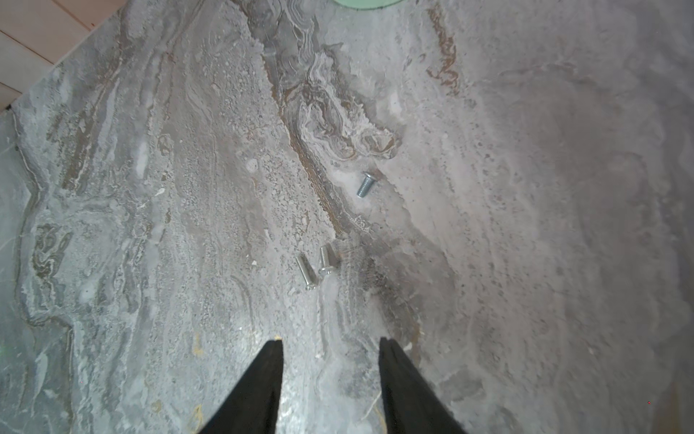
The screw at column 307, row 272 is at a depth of 15.9cm.
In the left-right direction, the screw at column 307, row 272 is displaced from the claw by 1.8cm left.
